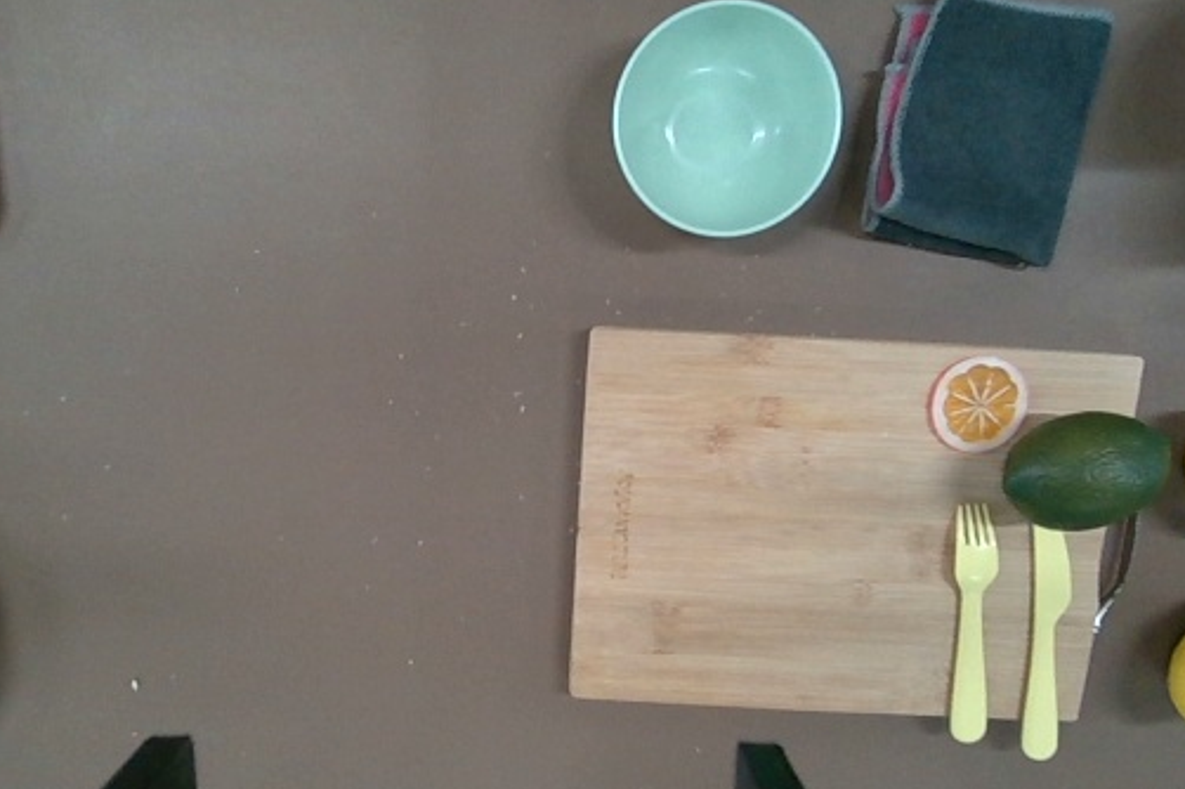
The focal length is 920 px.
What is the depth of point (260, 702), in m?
0.611
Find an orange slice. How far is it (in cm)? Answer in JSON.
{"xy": [978, 405], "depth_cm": 53.8}
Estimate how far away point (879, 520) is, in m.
0.558
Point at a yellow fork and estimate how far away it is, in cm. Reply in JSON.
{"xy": [978, 563], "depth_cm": 55.0}
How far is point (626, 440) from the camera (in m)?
0.553
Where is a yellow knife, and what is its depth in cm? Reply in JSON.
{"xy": [1051, 551], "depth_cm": 55.3}
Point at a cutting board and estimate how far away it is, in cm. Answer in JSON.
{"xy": [773, 487], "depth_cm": 55.6}
